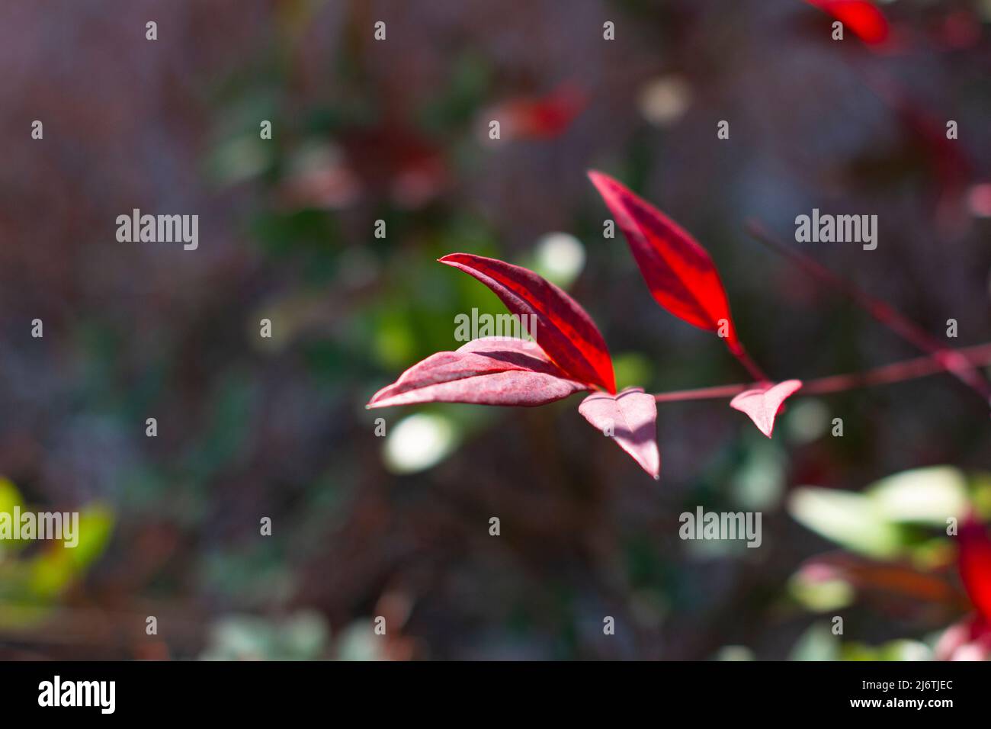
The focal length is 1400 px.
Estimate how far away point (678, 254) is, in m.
0.294
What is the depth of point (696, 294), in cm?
29.3
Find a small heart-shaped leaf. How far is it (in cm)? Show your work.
Location: (627, 424)
Edges: (598, 393), (660, 476)
Apparent size = √((660 − 598)² + (476 − 393)²) = 104 px
True size ≈ 1.9 cm
Distance from the camera = focal length × true size ÷ apparent size = 1400 × 1.9 ÷ 104 = 25.6 cm
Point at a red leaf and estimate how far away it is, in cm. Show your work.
Location: (481, 377)
Edges: (372, 396), (584, 385)
Apparent size = √((584 − 372)² + (396 − 385)²) = 212 px
True size ≈ 4.0 cm
Distance from the camera = focal length × true size ÷ apparent size = 1400 × 4.0 ÷ 212 = 26.4 cm
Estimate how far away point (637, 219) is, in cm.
29.4
